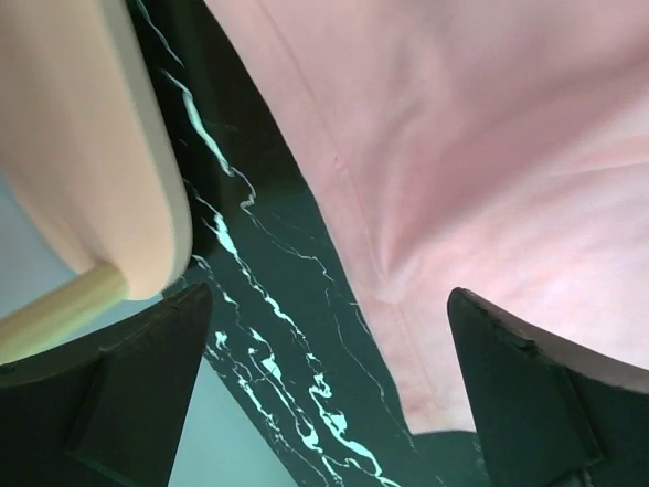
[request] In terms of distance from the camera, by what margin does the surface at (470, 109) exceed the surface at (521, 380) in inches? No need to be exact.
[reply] 3
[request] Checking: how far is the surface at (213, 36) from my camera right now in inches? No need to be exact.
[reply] 8
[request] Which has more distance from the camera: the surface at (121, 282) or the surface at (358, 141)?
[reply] surface at (121, 282)
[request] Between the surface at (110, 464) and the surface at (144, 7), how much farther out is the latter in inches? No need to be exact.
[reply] 5
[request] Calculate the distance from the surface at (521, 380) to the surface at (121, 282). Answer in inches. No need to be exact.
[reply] 11
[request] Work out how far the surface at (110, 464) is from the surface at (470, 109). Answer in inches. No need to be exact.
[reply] 6
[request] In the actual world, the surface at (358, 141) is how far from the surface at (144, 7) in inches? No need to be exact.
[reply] 5
